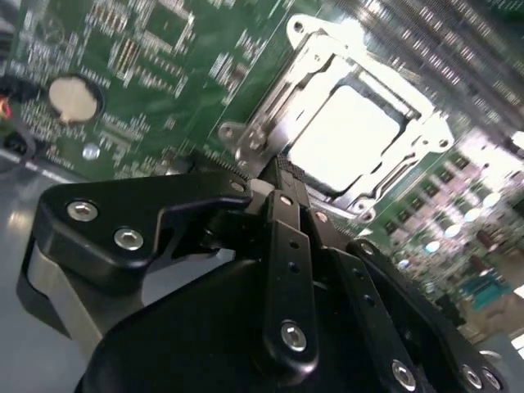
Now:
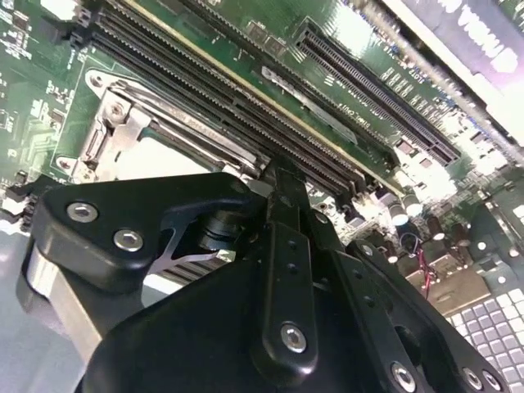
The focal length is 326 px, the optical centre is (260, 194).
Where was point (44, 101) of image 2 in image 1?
[230, 55]
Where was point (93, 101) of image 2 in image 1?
[286, 52]
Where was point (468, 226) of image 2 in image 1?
out of view
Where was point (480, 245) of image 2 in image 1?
out of view
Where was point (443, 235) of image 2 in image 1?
out of view
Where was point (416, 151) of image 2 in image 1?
out of view
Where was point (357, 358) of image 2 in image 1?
on the gripper
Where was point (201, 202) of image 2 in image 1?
on the gripper
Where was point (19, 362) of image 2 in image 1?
hidden
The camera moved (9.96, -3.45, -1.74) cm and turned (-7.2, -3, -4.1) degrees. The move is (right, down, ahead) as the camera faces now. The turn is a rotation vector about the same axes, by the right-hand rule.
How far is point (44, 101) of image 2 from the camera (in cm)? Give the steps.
Match in image 1: (230, 55)
Lens distortion: small
With the camera's turn undone = (230, 55) rotated by (7.2, 3, 4.1) degrees = (258, 3)
Shift in x = 258 − 44 = 214 px
Pixels from centre = 258 − 260 = -2 px
Depth = (focal length × move right − pixels from centre × move ahead) ÷ shift = (326 × 9.96 − (-2) × (-1.74)) ÷ 214 = (3246.96 − 3.48) ÷ 214 = 3243.48 ÷ 214 = 15.2 cm
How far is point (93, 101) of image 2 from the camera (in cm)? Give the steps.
Match in image 1: (286, 52)
Lens distortion: small
With the camera's turn undone = (286, 52) rotated by (7.2, 3, 4.1) degrees = (318, 2)
Shift in x = 318 − 93 = 225 px
Pixels from centre = 318 − 260 = 58 px
Depth = (focal length × move right − pixels from centre × move ahead) ÷ shift = (326 × 9.96 − 58 × (-1.74)) ÷ 225 = (3246.96 − (-100.92)) ÷ 225 = 3347.88 ÷ 225 = 14.9 cm
